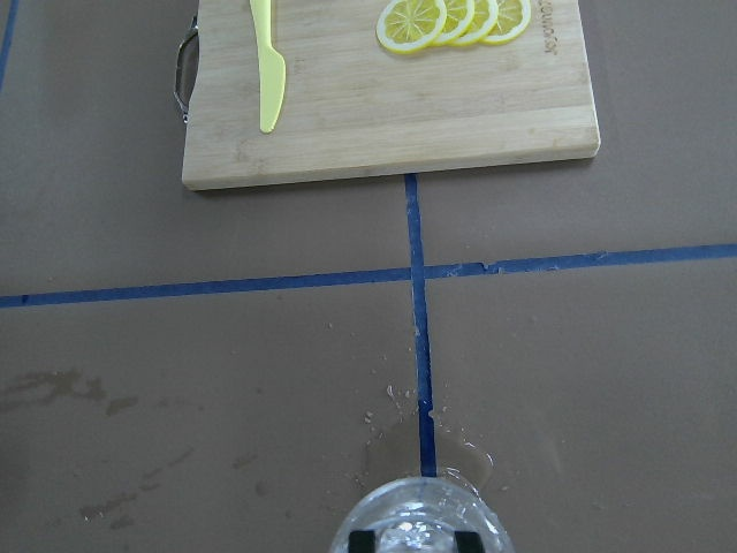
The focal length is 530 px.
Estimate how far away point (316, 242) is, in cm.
42.3
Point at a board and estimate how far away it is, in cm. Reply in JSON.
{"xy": [366, 110], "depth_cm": 43.1}
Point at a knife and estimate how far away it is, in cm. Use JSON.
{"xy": [272, 68], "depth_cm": 45.0}
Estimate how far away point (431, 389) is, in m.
0.378
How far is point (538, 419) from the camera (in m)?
0.362
